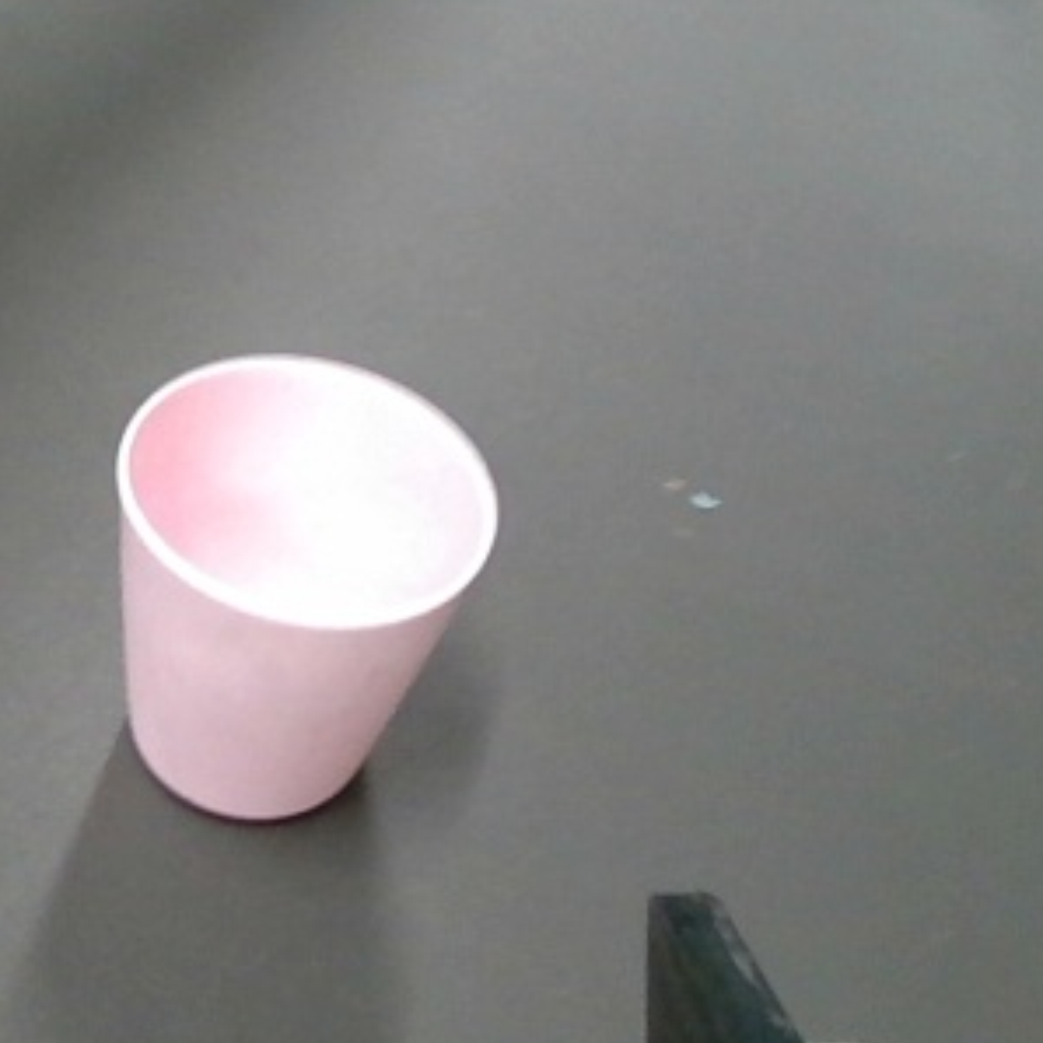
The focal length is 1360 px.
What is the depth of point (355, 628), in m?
0.244
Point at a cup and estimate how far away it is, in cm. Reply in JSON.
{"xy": [306, 505], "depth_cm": 30.8}
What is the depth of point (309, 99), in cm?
56.2
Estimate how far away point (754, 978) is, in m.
0.131
